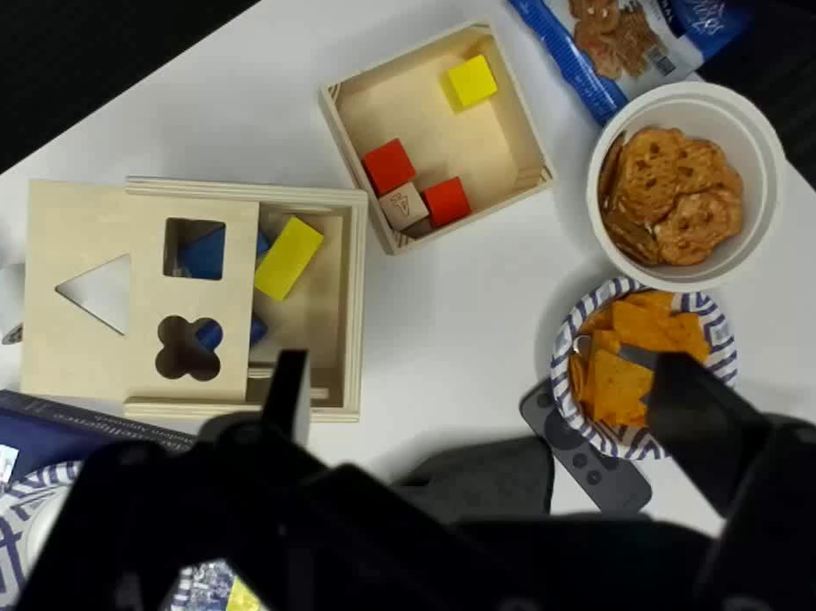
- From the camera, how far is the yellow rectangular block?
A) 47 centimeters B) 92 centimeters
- A) 47 centimeters
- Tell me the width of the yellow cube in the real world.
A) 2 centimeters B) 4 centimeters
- B) 4 centimeters
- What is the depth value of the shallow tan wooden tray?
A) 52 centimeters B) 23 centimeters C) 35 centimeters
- A) 52 centimeters
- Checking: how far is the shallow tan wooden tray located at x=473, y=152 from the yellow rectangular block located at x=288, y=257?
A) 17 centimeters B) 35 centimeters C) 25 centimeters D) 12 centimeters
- A) 17 centimeters
